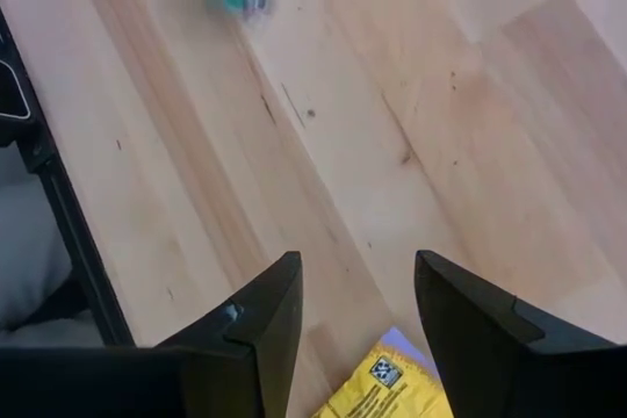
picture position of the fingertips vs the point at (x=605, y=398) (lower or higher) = higher
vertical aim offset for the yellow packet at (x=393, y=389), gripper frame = down 3.0 inches
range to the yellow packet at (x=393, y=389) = 6.5 inches
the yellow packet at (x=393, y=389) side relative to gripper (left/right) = right
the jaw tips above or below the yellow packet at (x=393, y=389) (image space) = above
